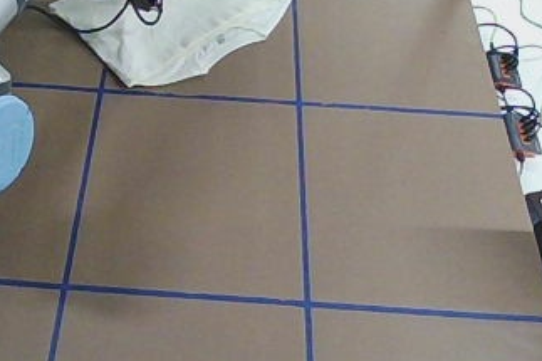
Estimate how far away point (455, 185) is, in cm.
112.7
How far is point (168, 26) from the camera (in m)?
1.345
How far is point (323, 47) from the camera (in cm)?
131.6
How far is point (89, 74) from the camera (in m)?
1.272
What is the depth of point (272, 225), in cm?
108.5
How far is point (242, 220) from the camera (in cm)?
108.8
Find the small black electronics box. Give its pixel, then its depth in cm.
(502, 64), 137.7 cm
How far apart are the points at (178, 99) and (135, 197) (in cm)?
23.0
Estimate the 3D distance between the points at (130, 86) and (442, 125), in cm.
61.8
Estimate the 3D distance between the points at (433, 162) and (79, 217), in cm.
66.1
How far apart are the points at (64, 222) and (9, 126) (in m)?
0.435
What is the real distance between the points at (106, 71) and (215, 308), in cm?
53.0
